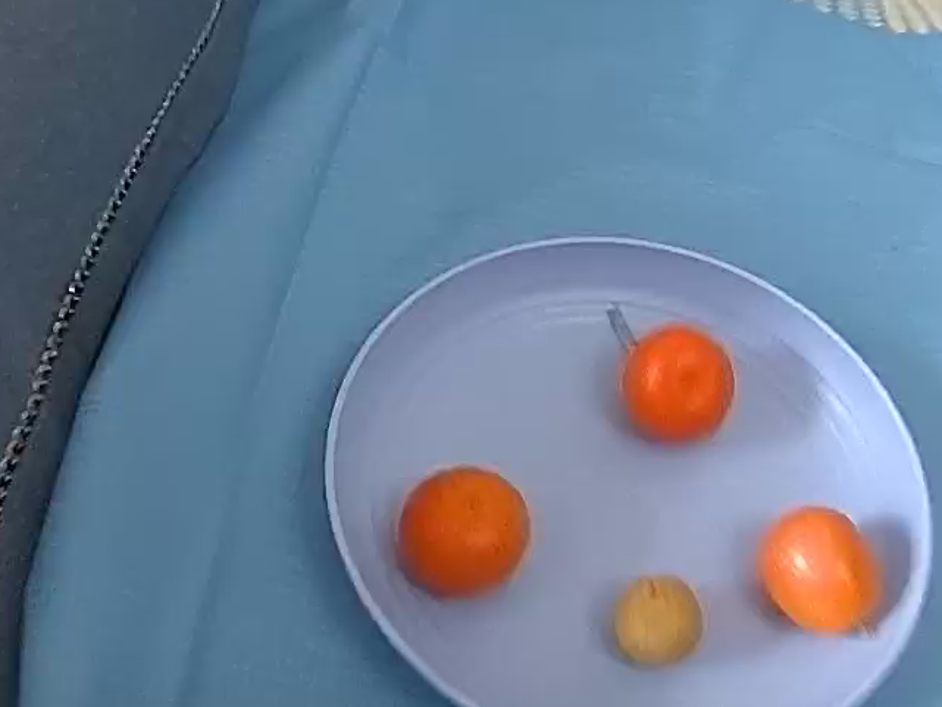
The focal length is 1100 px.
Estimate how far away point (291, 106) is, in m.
0.453
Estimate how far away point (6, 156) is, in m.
0.311
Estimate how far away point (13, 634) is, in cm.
30.0
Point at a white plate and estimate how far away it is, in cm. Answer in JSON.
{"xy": [491, 366], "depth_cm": 37.5}
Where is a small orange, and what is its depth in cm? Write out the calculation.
Position in the image: (457, 525)
Edges: (398, 531), (528, 531)
Apparent span = 528 - 398 = 130 px
True span: about 3.8 cm
Distance = focal length * true span / apparent span = 1100 * 3.8 / 130 = 32.2 cm
